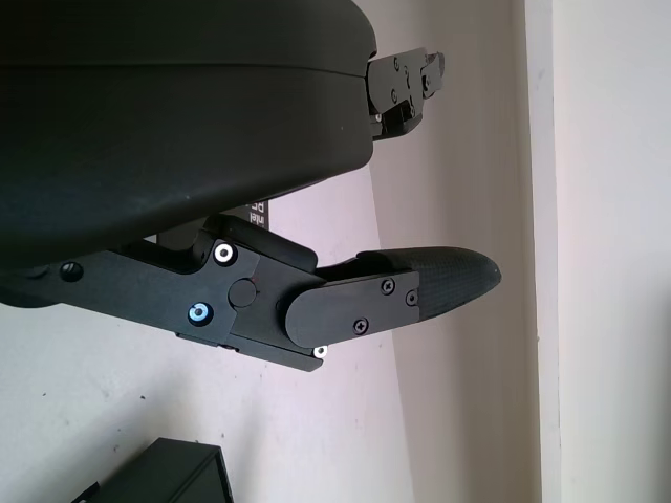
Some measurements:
proximity winner the point at (505, 323) vs the point at (136, 461) - The point at (136, 461)
Euclidean the point at (65, 364)–the point at (244, 364) - 10 centimeters
nearest to cam (the point at (467, 21)|the point at (65, 364)) - The point at (65, 364)
